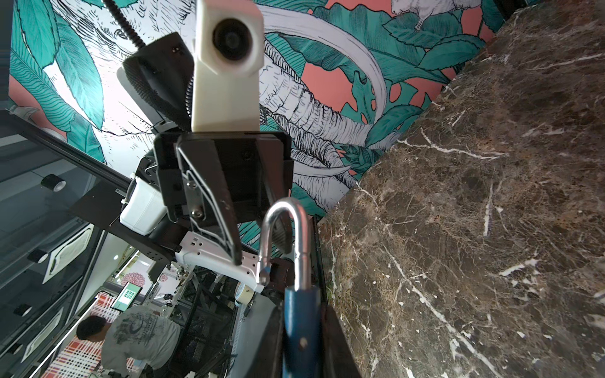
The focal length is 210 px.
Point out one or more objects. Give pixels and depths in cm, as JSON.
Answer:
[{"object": "blue padlock", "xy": [299, 327], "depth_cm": 7.2}]

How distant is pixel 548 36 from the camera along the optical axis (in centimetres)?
38.3

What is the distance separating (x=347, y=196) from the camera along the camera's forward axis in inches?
26.34

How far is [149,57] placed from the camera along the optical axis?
0.568ft

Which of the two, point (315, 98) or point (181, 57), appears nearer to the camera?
point (181, 57)

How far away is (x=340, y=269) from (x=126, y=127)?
28.59 inches

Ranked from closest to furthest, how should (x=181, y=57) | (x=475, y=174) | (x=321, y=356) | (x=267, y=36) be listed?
(x=321, y=356) < (x=181, y=57) < (x=475, y=174) < (x=267, y=36)

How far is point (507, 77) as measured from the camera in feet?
1.34

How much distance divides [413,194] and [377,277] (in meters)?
0.18

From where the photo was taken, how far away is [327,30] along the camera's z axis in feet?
1.75

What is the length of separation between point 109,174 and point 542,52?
1111 mm

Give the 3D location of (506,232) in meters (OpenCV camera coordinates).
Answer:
(0.277, 0.046, 0.283)

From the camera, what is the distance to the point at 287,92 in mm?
596

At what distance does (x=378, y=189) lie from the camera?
0.56 metres

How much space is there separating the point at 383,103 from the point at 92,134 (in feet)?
2.88

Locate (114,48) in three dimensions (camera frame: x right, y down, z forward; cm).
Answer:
(-47.0, -35.2, 53.8)

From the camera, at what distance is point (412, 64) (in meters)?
0.57

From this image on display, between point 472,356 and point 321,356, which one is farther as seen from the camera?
point 472,356
